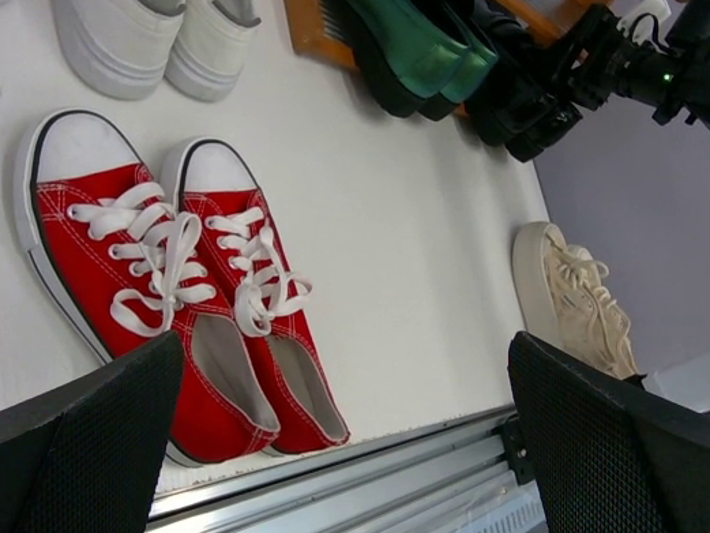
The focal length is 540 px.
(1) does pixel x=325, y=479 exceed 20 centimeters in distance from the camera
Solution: yes
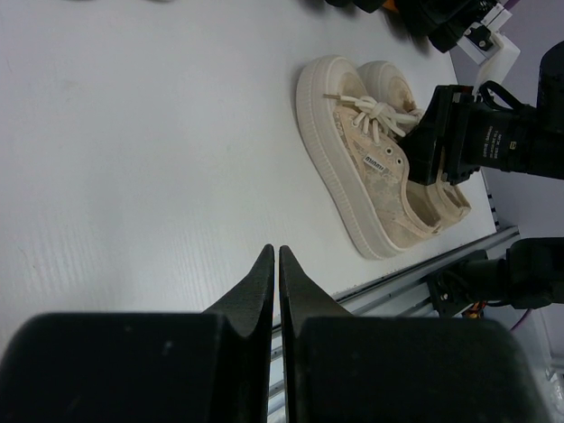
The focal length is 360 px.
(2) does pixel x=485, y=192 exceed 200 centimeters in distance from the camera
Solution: no
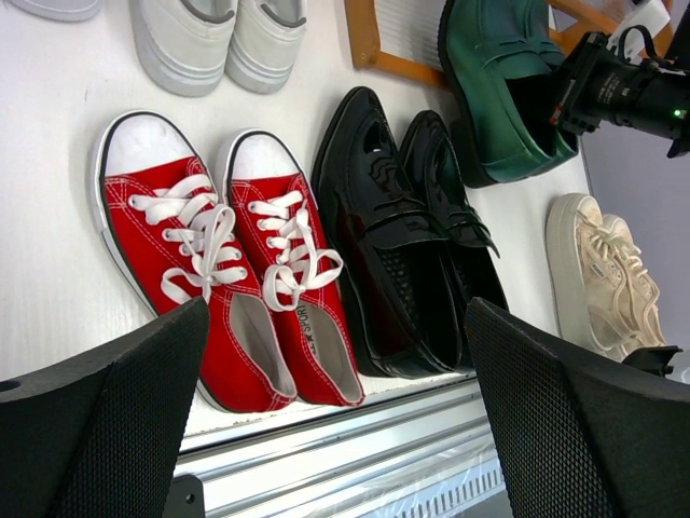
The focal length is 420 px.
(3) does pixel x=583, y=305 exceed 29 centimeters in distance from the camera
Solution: yes
